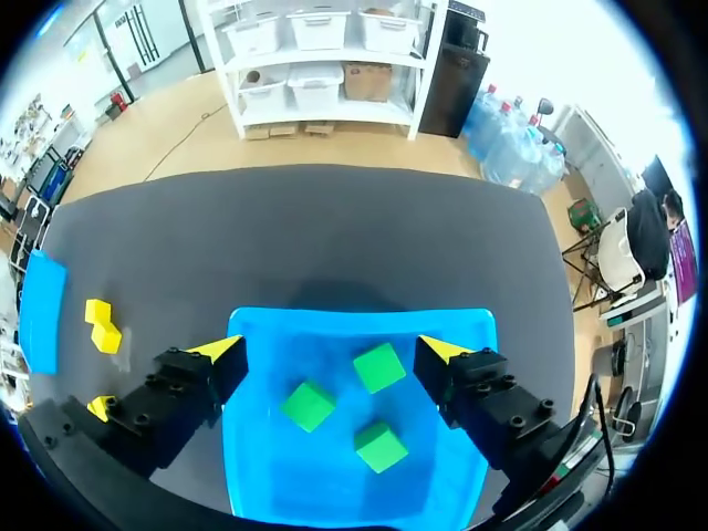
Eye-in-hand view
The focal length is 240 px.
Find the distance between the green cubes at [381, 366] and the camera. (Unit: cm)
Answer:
Roughly 14.7 centimeters.
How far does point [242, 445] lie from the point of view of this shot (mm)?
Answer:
Roughly 111 millimeters.
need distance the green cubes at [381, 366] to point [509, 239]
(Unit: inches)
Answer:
Roughly 8.6 inches.
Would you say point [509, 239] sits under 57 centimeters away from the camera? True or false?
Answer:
True.
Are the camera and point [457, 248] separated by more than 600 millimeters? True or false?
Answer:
False.
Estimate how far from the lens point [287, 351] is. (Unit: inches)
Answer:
Roughly 7.1 inches.
